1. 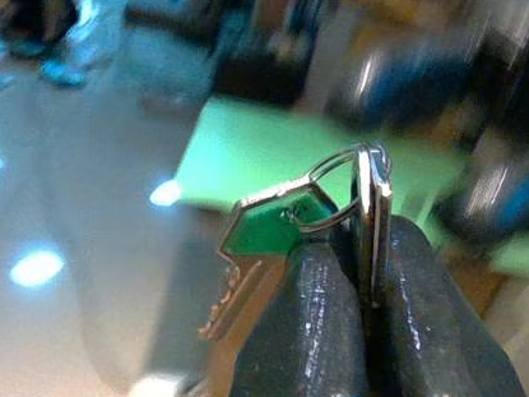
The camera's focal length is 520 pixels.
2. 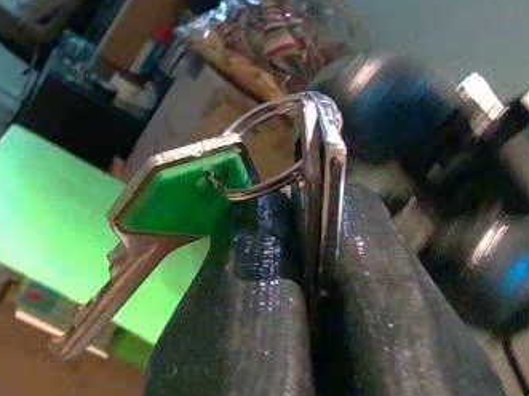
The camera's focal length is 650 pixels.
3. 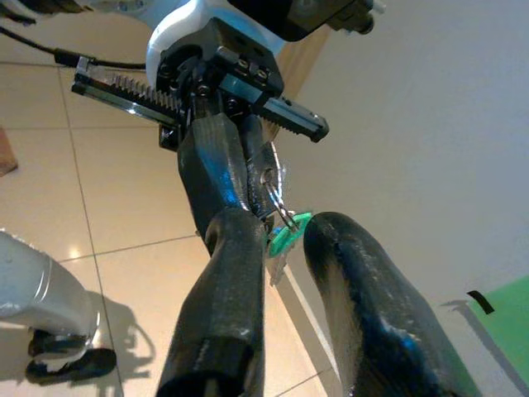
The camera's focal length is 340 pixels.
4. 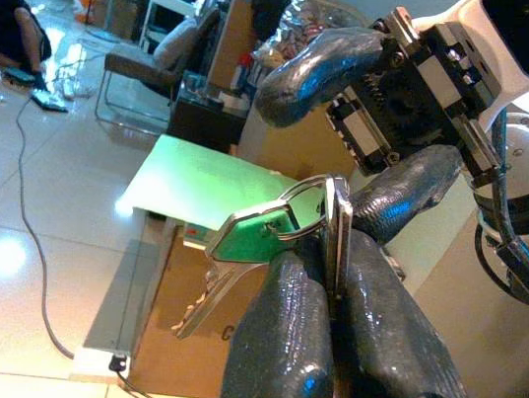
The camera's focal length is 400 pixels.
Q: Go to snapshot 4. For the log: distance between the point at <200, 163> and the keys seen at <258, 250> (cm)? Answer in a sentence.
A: I get 90.7 cm.
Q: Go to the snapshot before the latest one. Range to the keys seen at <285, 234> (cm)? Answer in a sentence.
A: The depth is 11.4 cm.
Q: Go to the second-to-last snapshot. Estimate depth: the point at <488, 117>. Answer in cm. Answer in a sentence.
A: That's 53.5 cm.
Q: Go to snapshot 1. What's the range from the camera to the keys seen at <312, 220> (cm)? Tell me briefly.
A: Somewhere near 9.7 cm.
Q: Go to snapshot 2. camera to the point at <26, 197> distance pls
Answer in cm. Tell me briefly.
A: 87.9 cm.
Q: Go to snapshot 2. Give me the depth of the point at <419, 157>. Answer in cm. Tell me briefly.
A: 19.7 cm from the camera.
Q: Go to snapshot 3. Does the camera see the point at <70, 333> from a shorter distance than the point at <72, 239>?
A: Yep.
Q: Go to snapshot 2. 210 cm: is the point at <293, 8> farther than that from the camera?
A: Nope.
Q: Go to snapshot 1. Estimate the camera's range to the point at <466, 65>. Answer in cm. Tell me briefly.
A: Approximately 16.9 cm.
